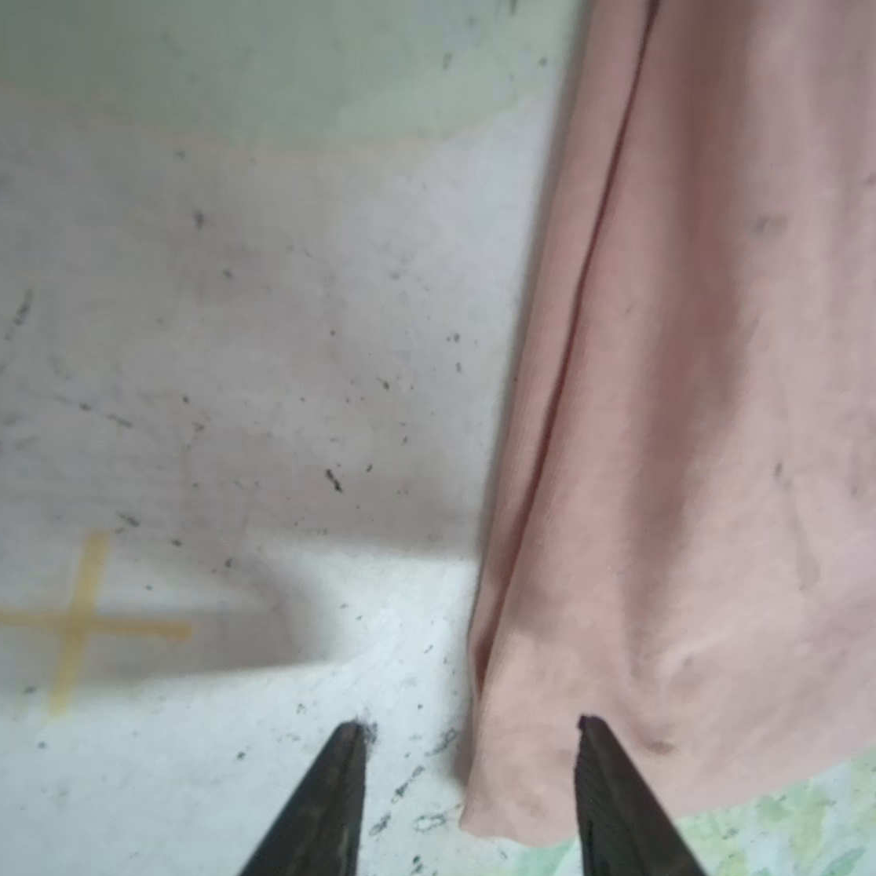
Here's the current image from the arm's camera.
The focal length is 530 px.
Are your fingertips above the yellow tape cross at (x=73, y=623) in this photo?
no
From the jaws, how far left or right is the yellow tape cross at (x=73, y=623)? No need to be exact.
left by 7 centimeters
